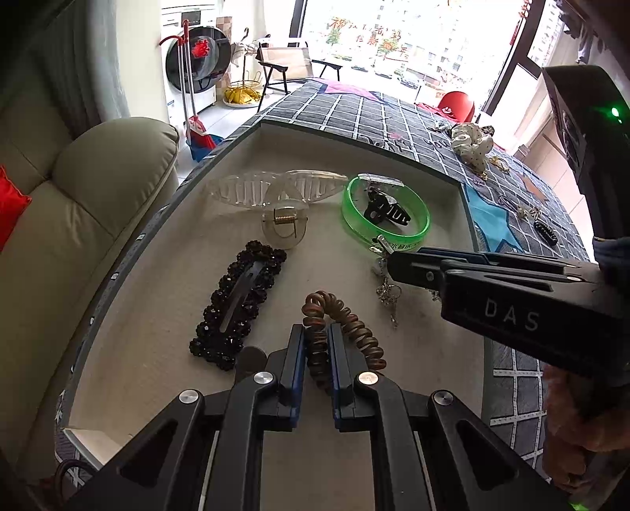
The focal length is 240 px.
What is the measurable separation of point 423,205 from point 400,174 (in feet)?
0.133

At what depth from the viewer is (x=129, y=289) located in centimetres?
10.6

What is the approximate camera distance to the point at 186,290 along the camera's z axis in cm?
13.3

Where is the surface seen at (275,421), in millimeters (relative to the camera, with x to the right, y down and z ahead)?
(-13, 48, 65)

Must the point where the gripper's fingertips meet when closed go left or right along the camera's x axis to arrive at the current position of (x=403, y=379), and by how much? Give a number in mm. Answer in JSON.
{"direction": "right", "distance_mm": 51}

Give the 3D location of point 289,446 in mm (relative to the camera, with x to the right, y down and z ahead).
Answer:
(-14, 89, 98)

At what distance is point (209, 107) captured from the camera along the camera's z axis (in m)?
1.458

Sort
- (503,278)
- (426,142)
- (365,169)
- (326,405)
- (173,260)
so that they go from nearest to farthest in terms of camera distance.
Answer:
(503,278), (326,405), (173,260), (365,169), (426,142)

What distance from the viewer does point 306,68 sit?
1.236m

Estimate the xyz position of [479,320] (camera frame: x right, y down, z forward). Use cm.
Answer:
(4.9, 1.6, 6.1)

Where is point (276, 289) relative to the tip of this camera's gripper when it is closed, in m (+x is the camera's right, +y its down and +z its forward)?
(-0.024, -0.023, 0.013)

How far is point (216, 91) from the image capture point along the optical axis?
4.666ft

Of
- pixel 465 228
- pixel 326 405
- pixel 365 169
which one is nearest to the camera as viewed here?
pixel 326 405

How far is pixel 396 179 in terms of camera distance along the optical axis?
0.201 metres

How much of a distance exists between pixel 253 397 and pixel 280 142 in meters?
0.216

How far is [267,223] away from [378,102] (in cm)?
43.6

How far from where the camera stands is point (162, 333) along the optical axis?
0.381 ft

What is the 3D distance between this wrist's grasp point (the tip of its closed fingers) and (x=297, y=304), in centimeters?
2.1

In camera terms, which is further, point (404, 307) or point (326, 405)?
point (404, 307)

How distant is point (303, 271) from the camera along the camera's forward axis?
0.153 metres

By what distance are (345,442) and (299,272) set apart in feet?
0.343

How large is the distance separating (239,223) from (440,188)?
0.184m

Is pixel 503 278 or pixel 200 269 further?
pixel 200 269

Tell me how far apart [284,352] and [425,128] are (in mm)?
452

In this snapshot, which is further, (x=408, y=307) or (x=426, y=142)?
(x=426, y=142)

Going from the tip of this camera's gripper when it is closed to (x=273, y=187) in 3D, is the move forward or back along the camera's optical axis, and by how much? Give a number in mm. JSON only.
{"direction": "forward", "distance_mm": 22}

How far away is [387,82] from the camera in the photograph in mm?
1532
